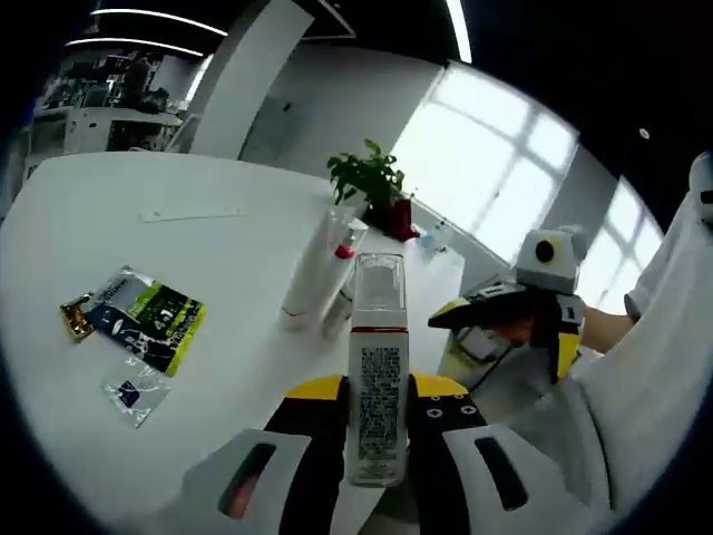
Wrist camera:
Need depth of the spot at (484, 227) from the camera. Answer: 85.5 in
Relative to the camera, is the spot at (222, 315) farther off than the held pump bottle at (378, 373)? (yes/no) Answer: yes
Is the white counter at (240, 379) nearer the camera than the slim red-collared bottle at (345, 285) is? (yes/no) Answer: yes
